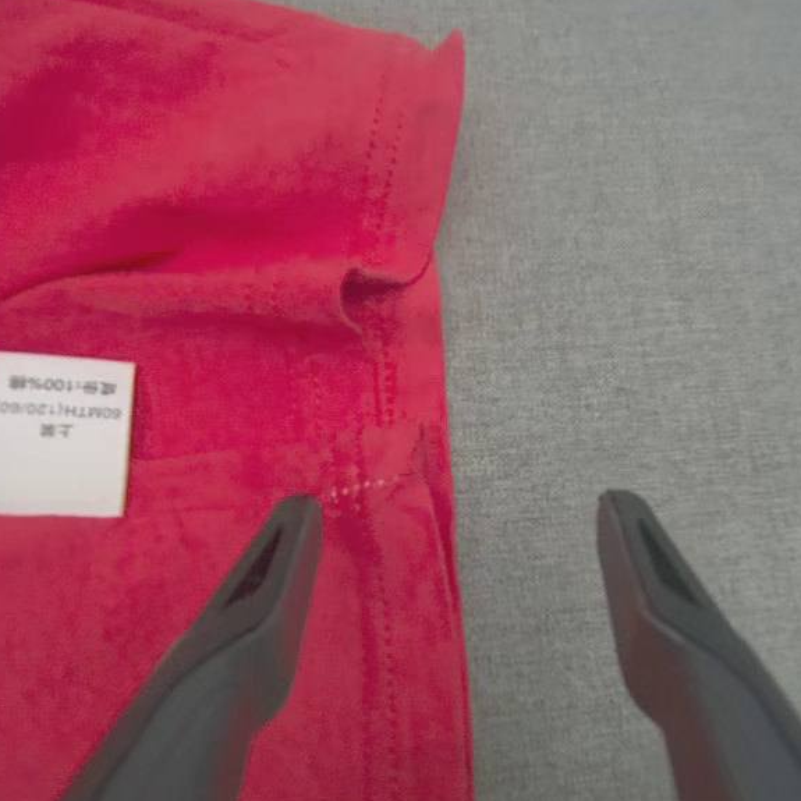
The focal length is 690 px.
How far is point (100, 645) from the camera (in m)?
0.119
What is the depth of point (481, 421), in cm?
14.3
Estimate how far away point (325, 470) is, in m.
0.131
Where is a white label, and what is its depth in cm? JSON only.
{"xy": [52, 414], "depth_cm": 12.5}
